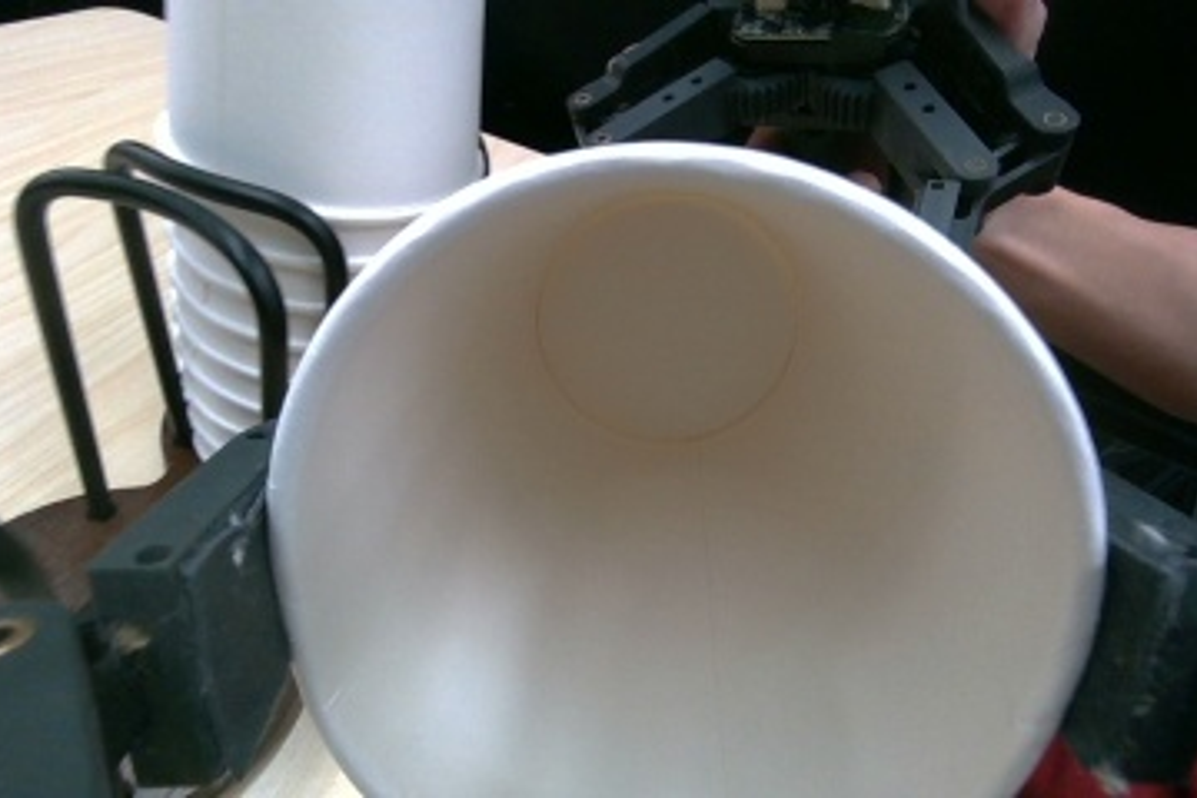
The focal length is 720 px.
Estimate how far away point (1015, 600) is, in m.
0.073
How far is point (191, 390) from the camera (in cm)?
23.2
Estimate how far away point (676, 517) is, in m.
0.128
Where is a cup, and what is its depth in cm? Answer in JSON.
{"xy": [686, 500], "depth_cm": 13.2}
